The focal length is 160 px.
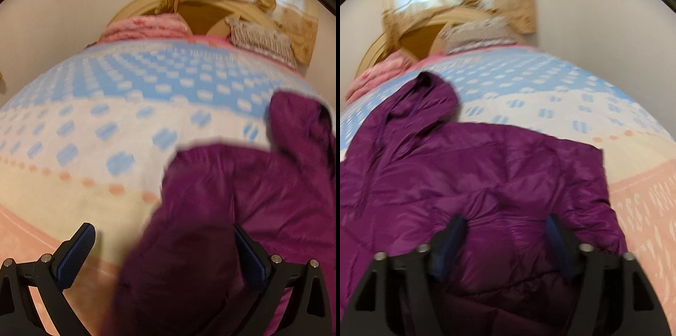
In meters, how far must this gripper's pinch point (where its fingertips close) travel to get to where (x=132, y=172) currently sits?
0.051

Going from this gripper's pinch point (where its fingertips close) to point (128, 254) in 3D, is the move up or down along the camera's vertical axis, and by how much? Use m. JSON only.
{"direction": "down", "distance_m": 0.022}

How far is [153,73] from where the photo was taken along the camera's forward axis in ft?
0.996

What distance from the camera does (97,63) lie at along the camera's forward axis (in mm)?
403

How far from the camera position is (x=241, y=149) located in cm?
14.1

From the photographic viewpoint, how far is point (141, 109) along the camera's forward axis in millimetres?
209

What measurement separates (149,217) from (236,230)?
0.066 meters

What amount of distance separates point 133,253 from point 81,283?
0.053 m

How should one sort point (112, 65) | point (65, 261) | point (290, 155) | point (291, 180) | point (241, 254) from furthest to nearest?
point (112, 65) > point (290, 155) > point (291, 180) > point (241, 254) > point (65, 261)

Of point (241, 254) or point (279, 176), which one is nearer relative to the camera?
point (241, 254)

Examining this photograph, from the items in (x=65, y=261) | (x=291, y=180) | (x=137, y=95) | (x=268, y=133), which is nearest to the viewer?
(x=65, y=261)

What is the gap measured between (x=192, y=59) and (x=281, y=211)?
0.470m

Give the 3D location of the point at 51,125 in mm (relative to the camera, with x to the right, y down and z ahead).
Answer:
(-184, -72, 198)

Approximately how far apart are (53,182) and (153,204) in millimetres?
113

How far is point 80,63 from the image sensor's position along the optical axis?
443 mm

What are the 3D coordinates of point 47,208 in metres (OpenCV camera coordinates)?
(-0.119, 0.038, 0.120)

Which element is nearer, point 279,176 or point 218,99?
point 279,176

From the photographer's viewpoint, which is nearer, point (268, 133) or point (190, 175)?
point (190, 175)

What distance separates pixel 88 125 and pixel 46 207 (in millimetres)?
119

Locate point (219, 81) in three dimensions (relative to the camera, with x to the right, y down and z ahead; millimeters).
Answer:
(112, -188, 295)

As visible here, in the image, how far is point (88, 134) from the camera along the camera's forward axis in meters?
0.180

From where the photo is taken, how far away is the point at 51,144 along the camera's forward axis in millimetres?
172

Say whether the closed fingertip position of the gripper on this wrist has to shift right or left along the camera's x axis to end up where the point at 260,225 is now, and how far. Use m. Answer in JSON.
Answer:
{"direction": "right", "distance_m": 0.079}

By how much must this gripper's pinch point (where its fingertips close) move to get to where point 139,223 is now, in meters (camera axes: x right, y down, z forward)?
(-0.016, 0.002, -0.008)

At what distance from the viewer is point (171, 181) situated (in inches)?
5.05

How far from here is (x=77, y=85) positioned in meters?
0.289

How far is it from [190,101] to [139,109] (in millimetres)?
79
